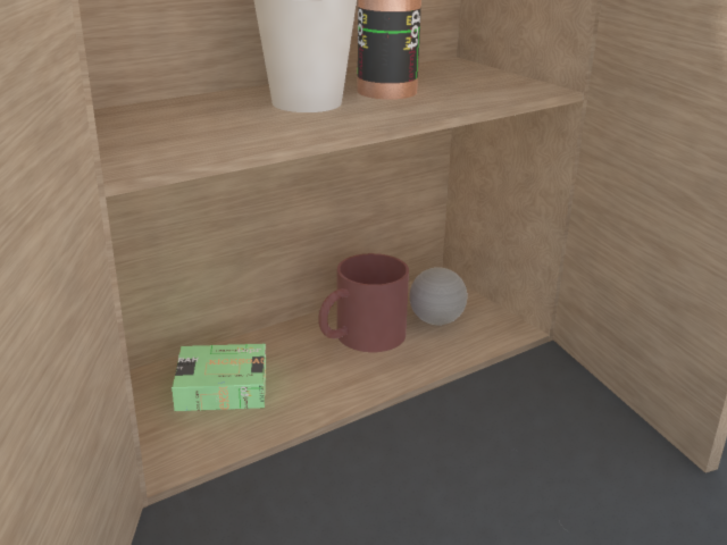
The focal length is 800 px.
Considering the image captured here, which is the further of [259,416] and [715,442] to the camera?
[259,416]

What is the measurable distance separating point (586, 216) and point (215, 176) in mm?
382

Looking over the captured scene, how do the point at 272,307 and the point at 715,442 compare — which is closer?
the point at 715,442

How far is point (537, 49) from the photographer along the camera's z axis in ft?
2.708

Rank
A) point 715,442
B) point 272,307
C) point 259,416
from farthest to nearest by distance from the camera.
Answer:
point 272,307 > point 259,416 > point 715,442

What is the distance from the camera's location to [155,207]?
2.571 feet

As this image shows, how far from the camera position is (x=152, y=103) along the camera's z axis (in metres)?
0.731

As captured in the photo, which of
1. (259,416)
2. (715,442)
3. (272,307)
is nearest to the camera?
(715,442)

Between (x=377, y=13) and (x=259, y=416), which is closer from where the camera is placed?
(x=377, y=13)

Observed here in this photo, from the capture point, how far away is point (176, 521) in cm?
65.9

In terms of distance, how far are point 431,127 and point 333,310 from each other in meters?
0.330

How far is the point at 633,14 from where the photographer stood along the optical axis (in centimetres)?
71.5

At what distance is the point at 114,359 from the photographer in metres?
0.582

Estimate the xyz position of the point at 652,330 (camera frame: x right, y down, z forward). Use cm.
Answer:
(27.3, 5.5, 75.7)

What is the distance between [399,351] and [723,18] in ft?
1.483

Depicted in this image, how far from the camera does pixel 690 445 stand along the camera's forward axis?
2.406ft

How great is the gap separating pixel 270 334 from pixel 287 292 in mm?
52

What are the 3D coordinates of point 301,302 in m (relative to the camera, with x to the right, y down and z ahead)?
(-0.073, 0.035, 0.938)

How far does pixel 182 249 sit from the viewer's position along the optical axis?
2.688 ft

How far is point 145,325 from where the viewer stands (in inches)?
32.65

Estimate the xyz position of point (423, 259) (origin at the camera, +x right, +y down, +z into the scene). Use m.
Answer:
(0.076, -0.017, 1.027)

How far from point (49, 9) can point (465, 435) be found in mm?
517

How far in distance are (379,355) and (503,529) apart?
264mm
